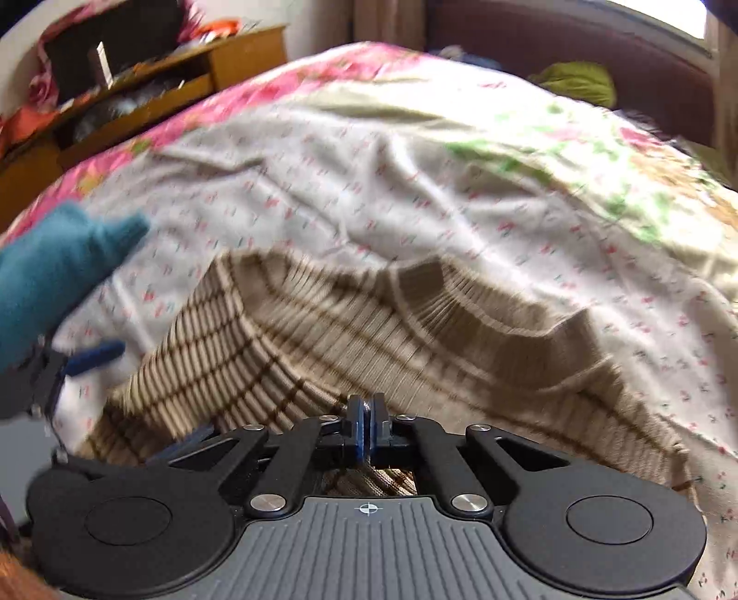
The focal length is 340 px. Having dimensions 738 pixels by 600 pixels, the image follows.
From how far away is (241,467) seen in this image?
70 mm

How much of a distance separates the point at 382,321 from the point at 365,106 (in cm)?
40.5

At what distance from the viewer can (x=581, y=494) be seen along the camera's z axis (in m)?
0.053

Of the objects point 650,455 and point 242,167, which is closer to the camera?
point 650,455

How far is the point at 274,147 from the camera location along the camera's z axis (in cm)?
38.3

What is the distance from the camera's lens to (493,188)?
0.336 meters

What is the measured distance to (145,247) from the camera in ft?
0.964

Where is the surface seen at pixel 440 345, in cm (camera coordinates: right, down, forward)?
(4.5, 1.7, 21.8)

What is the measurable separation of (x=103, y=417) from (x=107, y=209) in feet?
1.170

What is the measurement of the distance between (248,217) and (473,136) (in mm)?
318

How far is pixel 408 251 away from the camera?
27.5 centimetres

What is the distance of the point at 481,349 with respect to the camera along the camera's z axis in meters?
0.210

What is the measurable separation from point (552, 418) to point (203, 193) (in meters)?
0.392

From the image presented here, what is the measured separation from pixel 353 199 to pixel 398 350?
7.42 inches

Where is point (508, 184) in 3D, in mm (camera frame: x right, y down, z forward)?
(150, -145, 331)

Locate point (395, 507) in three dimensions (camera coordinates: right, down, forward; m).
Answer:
(0.005, 0.035, 0.056)

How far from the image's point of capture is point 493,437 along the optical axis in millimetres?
82

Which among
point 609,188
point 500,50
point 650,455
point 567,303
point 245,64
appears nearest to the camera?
point 650,455

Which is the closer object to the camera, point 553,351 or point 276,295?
point 553,351

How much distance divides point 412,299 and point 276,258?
114 millimetres

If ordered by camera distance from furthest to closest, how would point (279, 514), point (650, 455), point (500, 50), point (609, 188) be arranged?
point (500, 50) > point (609, 188) > point (650, 455) > point (279, 514)

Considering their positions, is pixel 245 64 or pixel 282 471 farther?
pixel 245 64

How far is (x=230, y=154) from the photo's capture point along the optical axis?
393 millimetres
